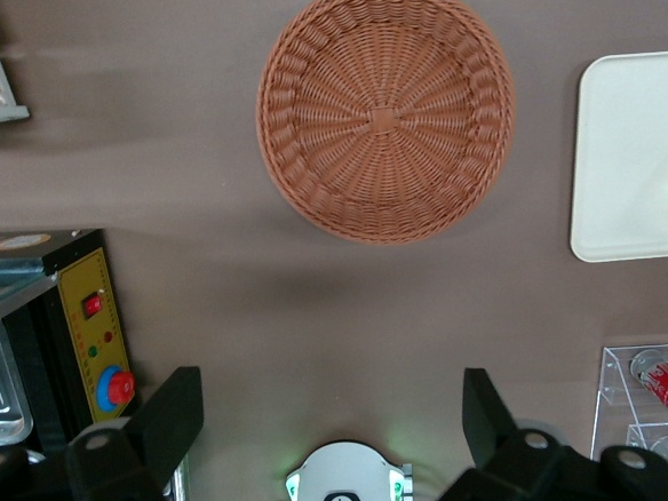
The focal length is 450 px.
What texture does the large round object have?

Woven, like wicker

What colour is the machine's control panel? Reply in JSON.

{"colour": "yellow"}

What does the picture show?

A robot gripper's dark fingers reach over a grey-brown surface holding a round wicker basket, a white tray, a black and yellow machine, a small white device and a clear container with a bottle in it.

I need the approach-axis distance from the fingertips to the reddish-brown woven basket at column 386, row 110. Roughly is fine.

Approximately 40 cm.

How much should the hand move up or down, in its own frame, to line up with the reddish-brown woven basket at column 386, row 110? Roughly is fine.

Around 14 cm up, I think.

